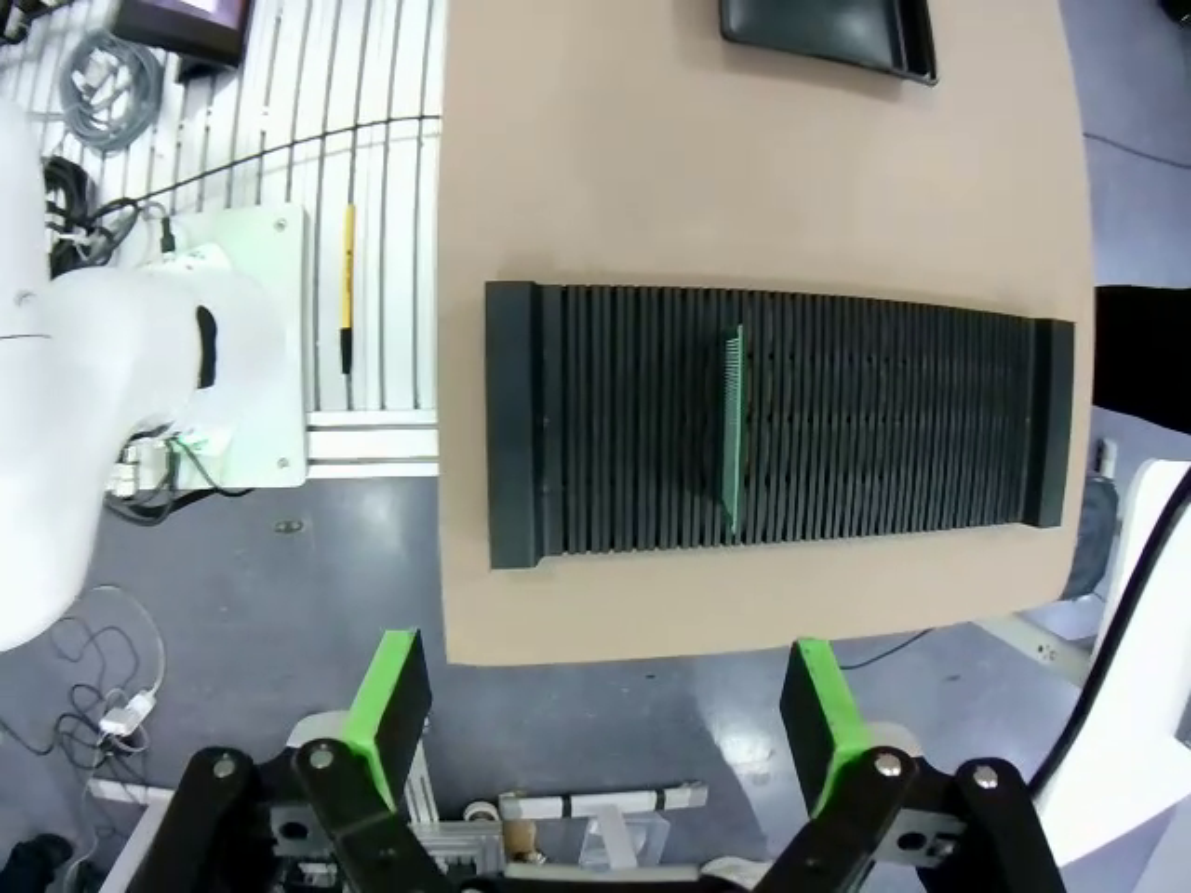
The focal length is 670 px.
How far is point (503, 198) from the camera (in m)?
0.418
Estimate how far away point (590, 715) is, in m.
1.494
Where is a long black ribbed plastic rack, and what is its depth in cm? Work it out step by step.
Location: (899, 417)
Endpoints: (779, 293), (779, 542)
Span in pixels = 542 − 293 = 249 px
Real span ≈ 17.7 cm
Depth = focal length × real span ÷ span in pixels = 670 × 17.7 ÷ 249 = 47.6 cm
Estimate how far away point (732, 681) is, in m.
1.539
